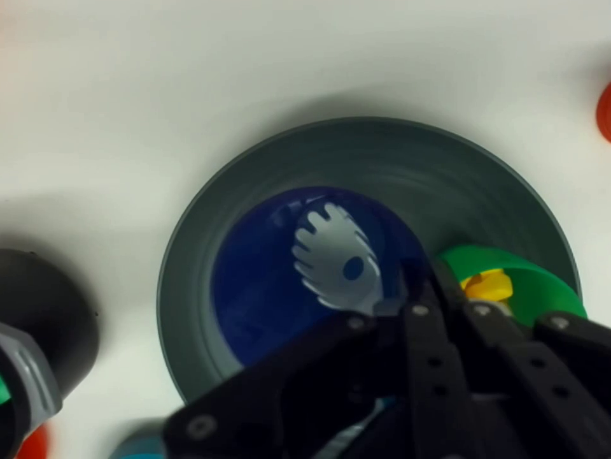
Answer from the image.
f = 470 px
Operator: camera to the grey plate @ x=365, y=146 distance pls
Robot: ~10.5 in
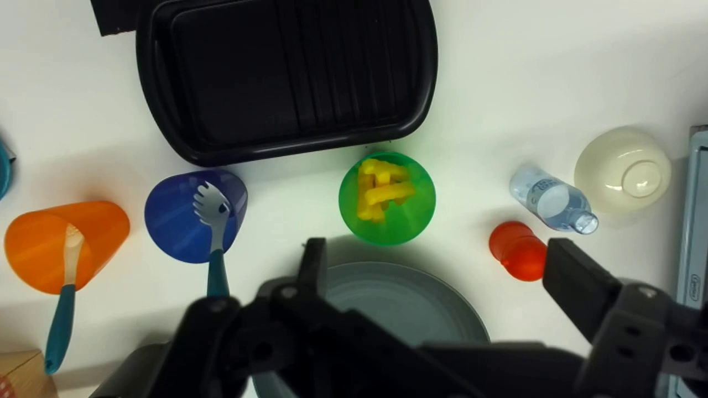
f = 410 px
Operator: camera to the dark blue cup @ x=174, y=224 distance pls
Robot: ~14.6 in
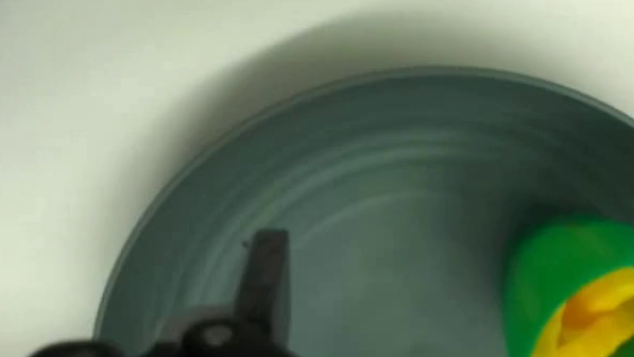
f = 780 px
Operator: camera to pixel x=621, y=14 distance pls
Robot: ~11.0 in
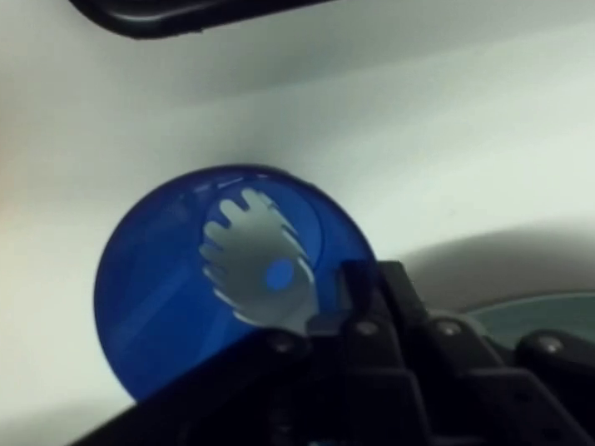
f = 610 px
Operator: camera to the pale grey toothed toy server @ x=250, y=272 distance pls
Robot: ~7.4 in
